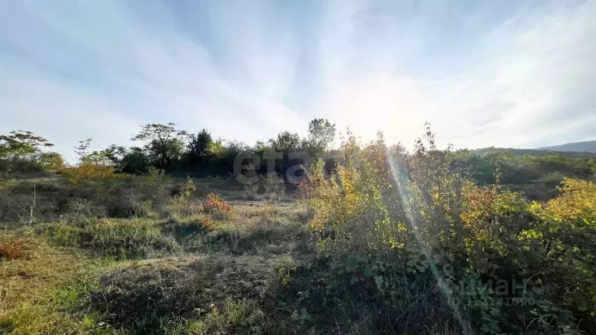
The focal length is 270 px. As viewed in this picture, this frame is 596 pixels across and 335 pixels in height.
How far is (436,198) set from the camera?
100.0 inches

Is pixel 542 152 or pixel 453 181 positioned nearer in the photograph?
pixel 453 181

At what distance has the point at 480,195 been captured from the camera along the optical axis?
2338mm

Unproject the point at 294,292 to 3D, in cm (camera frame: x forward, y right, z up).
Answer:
(294, -4, -138)

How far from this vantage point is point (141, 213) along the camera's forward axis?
7.35 metres

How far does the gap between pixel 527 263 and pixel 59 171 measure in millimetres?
16168

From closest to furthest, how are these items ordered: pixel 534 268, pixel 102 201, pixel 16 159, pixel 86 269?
pixel 534 268, pixel 86 269, pixel 102 201, pixel 16 159

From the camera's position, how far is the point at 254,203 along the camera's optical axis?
10.5 metres

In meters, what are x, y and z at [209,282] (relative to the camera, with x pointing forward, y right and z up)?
(3.13, -1.04, -1.35)

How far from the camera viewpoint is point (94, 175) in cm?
907

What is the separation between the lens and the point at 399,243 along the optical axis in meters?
2.64

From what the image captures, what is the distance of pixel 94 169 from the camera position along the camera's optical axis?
9.71 meters

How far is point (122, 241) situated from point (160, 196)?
12.7 feet

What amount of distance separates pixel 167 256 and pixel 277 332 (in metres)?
2.81

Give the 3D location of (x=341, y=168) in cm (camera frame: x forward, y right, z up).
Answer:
(345, 57, -1)

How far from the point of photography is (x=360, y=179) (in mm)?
3014

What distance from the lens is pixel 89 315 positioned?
2.68 metres

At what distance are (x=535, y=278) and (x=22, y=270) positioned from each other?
5.86 metres

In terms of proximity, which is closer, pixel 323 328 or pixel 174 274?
pixel 323 328

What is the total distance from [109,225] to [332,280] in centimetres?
509

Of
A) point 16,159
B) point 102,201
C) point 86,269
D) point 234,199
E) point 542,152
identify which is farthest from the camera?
point 542,152

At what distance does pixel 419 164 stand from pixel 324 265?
166 cm
